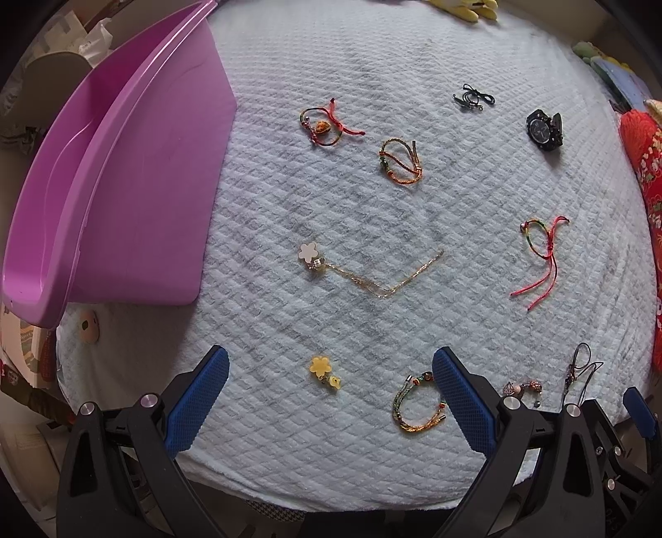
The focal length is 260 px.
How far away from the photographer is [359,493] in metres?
0.201

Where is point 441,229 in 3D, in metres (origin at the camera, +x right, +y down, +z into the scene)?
(0.113, -0.049, 0.241)

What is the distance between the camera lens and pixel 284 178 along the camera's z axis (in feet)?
0.880

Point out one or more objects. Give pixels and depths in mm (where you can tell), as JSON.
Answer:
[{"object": "purple tub", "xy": [124, 124]}, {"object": "pale quilted blanket", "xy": [372, 207], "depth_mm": 249}]

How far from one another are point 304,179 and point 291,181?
1.4cm

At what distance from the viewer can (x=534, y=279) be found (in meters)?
0.222

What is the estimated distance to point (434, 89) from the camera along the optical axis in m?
0.274

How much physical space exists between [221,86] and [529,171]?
1.380ft

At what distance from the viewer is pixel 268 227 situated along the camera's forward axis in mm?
258

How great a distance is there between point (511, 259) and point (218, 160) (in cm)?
36.1

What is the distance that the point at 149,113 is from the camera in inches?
4.76

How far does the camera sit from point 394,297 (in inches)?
9.15

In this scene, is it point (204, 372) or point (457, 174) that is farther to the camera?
point (457, 174)

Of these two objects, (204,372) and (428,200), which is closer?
(204,372)

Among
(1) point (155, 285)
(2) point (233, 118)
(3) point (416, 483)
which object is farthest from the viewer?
(2) point (233, 118)

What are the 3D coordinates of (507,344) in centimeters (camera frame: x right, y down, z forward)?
(18.9, 7.2, 21.6)

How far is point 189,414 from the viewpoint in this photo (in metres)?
0.072

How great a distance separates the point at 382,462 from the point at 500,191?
1.087 feet
